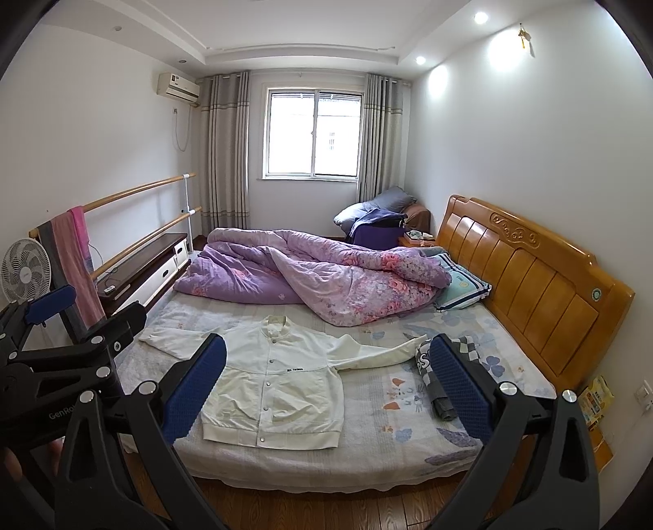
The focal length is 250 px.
1. Of point x=327, y=80 and point x=534, y=249, which sits deeper in the scene?
point x=327, y=80
2. What's the camera depth reading for point x=181, y=193?
roughly 2.78 m
3. Depth-wise, which is further back, point x=239, y=110 or point x=405, y=295?
point x=239, y=110
